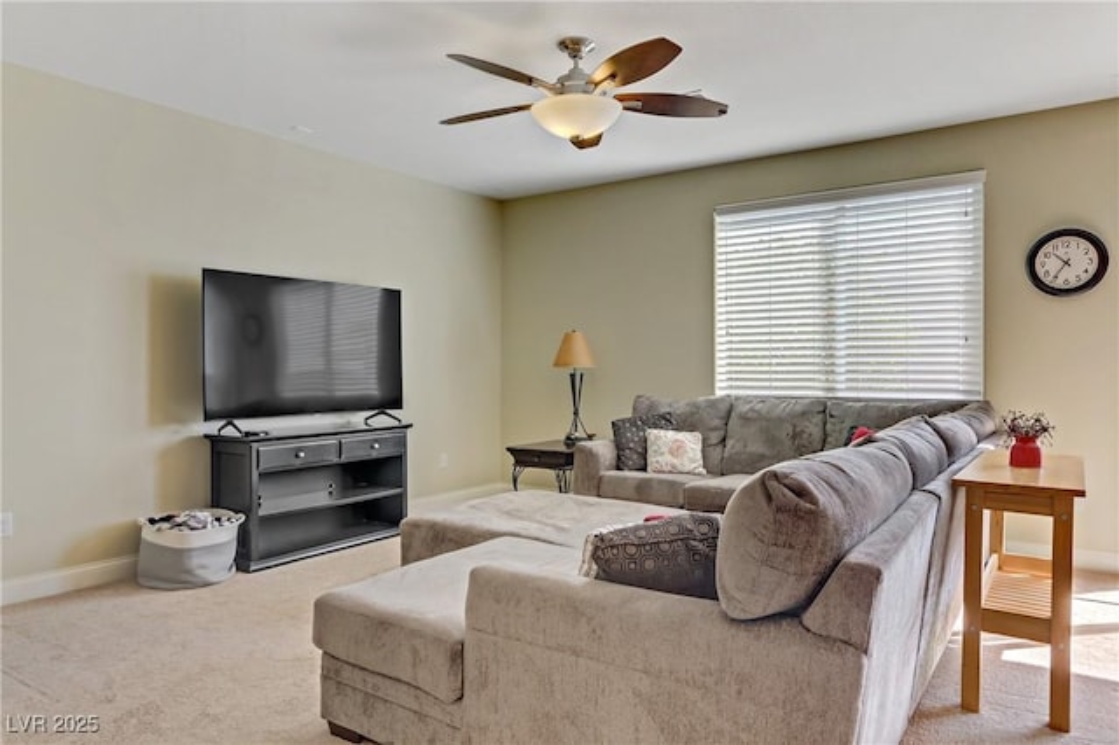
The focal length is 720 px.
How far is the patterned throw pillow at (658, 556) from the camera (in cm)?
175.3
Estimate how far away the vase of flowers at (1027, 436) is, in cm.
271.7
